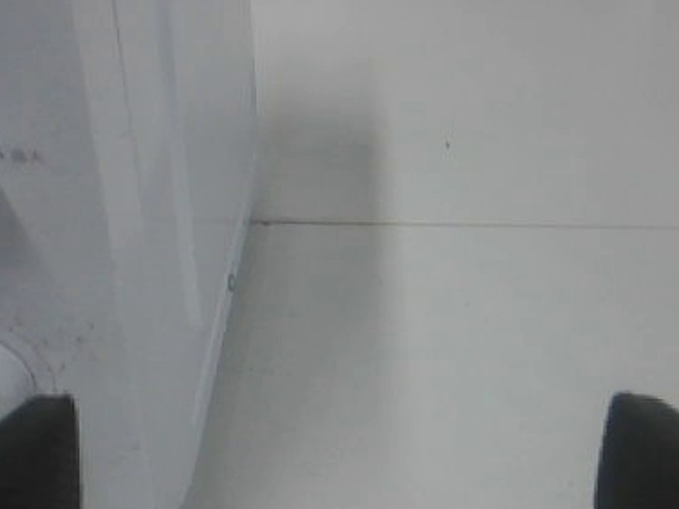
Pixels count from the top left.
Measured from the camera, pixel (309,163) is 58.5cm away.
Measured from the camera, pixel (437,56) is 73.7cm away.
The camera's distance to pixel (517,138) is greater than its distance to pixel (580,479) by 24.6cm.
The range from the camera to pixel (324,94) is 67.3cm.
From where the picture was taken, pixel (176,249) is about 30.6cm away.
